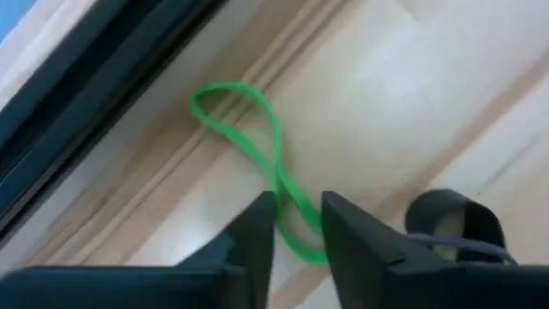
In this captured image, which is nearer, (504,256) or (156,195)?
(504,256)

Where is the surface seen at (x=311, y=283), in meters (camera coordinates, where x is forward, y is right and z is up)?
(0.113, 0.014, -0.048)

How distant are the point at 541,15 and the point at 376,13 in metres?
0.056

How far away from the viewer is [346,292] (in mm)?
80

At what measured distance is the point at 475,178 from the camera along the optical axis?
0.109m

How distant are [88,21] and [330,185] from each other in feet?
0.295

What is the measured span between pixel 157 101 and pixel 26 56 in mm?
37

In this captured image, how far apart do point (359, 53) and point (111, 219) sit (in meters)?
0.104

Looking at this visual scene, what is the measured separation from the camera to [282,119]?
0.104 meters

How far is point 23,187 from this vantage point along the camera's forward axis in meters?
0.100

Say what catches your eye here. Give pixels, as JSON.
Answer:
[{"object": "thin green rubber band", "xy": [254, 146]}, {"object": "black band", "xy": [454, 220]}]

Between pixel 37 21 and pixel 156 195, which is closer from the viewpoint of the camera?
pixel 37 21

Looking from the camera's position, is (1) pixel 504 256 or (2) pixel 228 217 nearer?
(1) pixel 504 256

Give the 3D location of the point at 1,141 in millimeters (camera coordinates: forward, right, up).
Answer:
(89, -81, 4)

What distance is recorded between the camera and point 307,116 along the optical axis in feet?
0.341

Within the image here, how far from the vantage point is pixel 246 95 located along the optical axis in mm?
102

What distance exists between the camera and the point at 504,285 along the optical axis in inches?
1.40

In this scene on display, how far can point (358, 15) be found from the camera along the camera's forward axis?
0.099 metres
